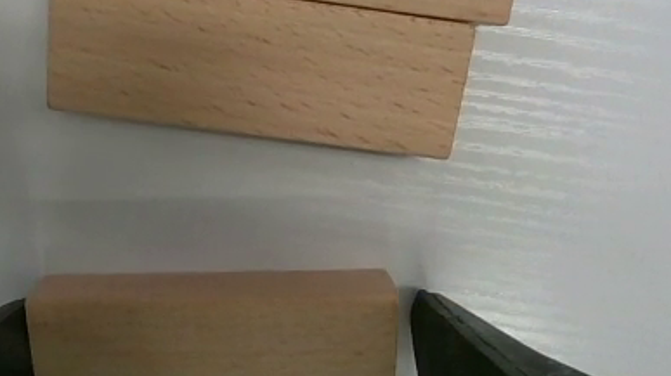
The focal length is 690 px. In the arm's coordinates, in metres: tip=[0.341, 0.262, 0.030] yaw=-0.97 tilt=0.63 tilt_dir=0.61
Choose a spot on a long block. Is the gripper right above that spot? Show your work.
Long block: at (217, 337)
Spot straight below the gripper: (225, 313)
Offset right in the image ≈ -0.001 m
Offset up in the image ≈ 0.000 m
Image right, in the arm's axes = (cos(yaw), sin(yaw)) = (cos(-0.97), sin(-0.97)) = (0.565, -0.825)
Image up, in the arm's axes = (-sin(yaw), cos(yaw)) = (0.825, 0.565)
Move = offset right * image right + offset up * image up = -0.001 * (0.565, -0.825) + 0.000 * (0.825, 0.565) = (-0.001, 0.001) m
Goal = tip + move = (0.341, 0.262) + (-0.001, 0.001) = (0.340, 0.263) m
Distance to move = sqrt((-0.001)^2 + 0.001^2) = 0.001 m
Lined up (within 0.02 m)? 0.001 < 0.02, so yes
